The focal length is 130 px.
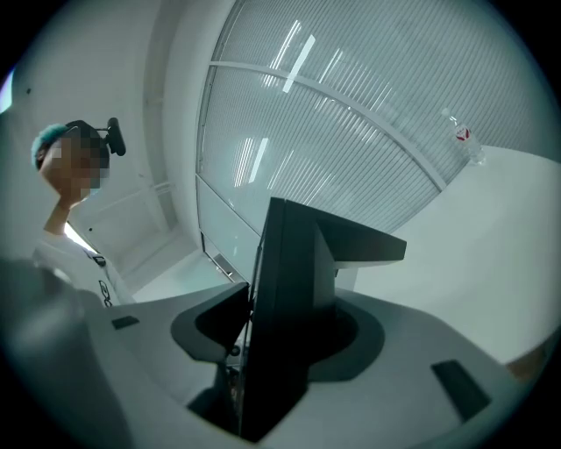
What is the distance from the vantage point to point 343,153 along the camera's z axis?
0.55m

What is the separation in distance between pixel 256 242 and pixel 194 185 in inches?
42.08

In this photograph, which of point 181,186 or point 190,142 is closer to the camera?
point 190,142

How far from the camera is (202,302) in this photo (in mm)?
73

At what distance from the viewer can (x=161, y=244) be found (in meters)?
2.33

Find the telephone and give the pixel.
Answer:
(294, 288)

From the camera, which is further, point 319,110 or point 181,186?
point 181,186

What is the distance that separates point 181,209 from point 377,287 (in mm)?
2846

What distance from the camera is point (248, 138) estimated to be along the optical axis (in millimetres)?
776

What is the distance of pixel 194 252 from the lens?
8.387ft

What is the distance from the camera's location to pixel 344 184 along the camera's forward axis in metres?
0.61

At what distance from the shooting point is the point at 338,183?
0.63 metres

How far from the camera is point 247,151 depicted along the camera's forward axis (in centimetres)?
82.5

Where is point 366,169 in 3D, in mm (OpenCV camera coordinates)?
(397, -241, 530)

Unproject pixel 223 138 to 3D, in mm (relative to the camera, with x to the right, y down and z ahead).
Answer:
(-444, -649, 884)

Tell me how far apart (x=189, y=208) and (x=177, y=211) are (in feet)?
3.10

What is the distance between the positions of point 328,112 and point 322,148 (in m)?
0.17

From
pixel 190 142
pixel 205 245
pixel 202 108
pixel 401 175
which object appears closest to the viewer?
pixel 401 175
